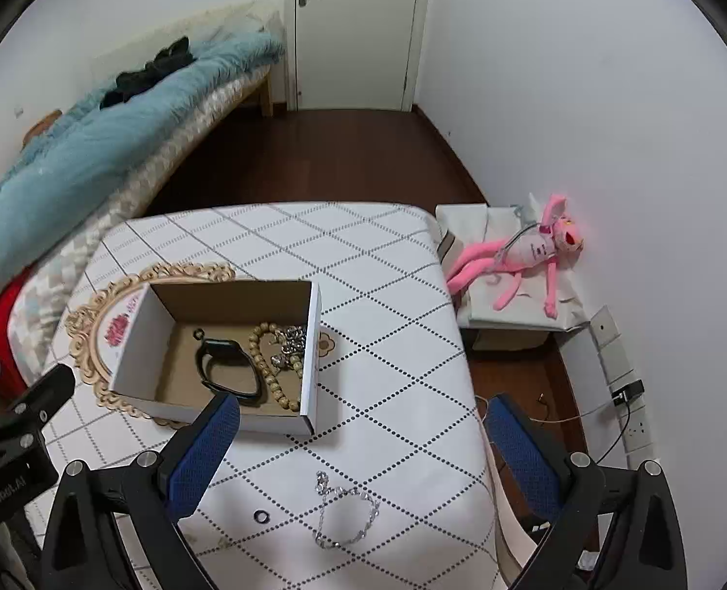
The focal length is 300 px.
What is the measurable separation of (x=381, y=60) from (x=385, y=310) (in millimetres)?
2120

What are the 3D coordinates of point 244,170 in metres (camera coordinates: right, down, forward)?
(-0.584, -0.622, 1.314)

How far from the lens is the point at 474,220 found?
818mm

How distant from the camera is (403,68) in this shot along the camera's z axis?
5.533ft

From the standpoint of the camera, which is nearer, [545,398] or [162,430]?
[162,430]

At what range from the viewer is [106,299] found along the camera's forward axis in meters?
0.308

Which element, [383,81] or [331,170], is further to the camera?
[383,81]

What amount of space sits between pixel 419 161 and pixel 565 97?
96.3cm

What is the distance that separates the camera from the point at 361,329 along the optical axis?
0.312 meters

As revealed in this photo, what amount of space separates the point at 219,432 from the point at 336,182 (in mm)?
1302

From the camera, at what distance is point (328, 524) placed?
19.3 centimetres

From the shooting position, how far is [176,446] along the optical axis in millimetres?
66

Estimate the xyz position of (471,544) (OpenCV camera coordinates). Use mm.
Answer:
(95, 214, 180)

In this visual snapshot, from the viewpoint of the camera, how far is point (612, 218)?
492 millimetres

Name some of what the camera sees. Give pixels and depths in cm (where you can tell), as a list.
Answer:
- dark ring (261,516)
- cardboard box (311,348): 21.7 cm
- pink plush toy (525,256): 68.6 cm
- silver bracelet (347,516)
- small table (389,329): 31.2 cm

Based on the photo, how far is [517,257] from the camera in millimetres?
698

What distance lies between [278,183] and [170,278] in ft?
3.410
